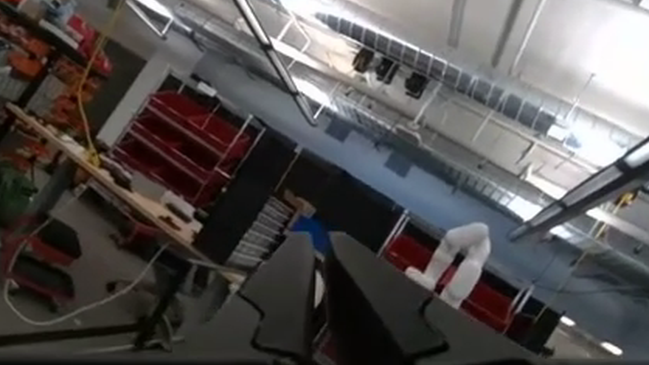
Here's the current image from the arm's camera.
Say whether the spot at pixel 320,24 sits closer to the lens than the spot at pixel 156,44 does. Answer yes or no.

yes

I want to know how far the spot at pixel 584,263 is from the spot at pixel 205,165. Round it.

roughly 3.2m

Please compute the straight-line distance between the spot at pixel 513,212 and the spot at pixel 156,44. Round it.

roughly 3.5m

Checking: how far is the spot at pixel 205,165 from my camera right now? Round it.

roughly 4.3m

